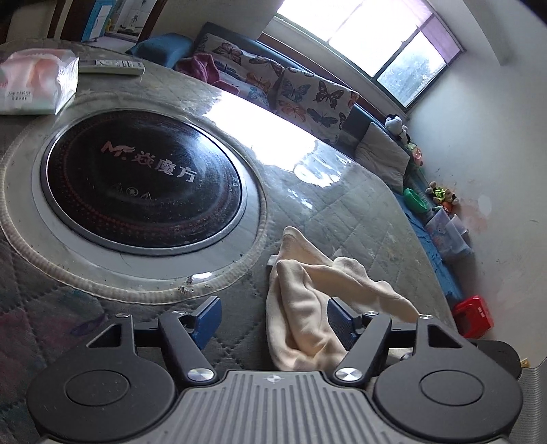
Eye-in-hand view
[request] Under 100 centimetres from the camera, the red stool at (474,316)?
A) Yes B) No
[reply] B) No
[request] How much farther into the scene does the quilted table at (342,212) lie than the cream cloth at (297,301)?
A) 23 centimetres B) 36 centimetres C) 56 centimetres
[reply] A) 23 centimetres
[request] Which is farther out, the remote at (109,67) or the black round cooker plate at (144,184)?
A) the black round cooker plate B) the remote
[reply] B) the remote
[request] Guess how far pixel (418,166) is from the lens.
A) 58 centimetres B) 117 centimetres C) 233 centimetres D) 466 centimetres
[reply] C) 233 centimetres
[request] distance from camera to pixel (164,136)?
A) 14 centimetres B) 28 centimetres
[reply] B) 28 centimetres
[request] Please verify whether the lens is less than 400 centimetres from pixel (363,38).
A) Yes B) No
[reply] A) Yes
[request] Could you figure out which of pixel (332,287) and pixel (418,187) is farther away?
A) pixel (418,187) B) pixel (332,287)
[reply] A) pixel (418,187)
